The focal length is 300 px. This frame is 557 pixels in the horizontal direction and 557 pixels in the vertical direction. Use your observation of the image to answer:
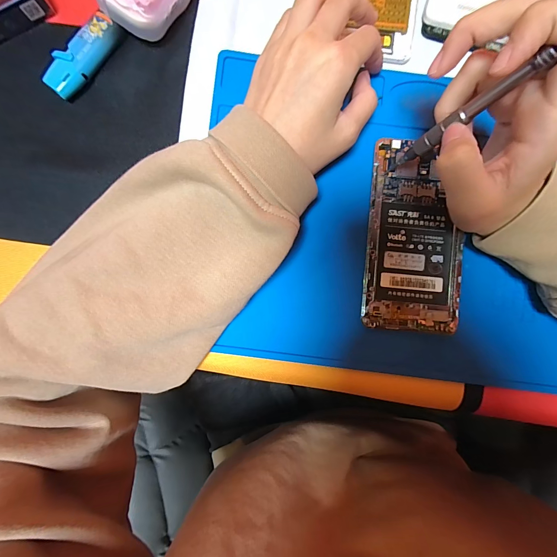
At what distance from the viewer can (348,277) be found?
0.741 feet

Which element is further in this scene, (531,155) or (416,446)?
(416,446)

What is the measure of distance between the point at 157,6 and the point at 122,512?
0.398 meters

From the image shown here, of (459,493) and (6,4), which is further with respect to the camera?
(459,493)

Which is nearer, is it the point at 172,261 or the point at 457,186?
the point at 457,186

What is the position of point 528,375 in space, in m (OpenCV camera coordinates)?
(0.188, 0.073, 0.227)

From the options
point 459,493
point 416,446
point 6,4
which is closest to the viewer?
point 6,4

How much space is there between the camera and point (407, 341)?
226 millimetres

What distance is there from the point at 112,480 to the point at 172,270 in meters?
0.183

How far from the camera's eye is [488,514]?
26.2 centimetres

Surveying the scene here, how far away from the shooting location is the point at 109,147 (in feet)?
0.762

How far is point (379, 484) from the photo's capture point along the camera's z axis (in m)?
0.306

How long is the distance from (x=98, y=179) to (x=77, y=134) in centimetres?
4.0

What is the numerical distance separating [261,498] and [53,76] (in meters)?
0.360

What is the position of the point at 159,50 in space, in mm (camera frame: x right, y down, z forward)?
(-92, -175, 231)

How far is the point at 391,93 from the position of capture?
0.228m

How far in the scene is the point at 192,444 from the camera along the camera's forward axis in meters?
0.489

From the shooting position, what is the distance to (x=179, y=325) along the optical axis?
18.3 centimetres

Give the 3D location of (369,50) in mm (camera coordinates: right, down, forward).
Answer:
(54, -135, 179)

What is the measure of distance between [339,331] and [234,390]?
28.5 centimetres

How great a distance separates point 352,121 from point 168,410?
0.482 m

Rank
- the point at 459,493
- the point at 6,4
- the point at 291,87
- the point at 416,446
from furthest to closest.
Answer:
the point at 416,446 → the point at 459,493 → the point at 6,4 → the point at 291,87

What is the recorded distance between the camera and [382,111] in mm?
229
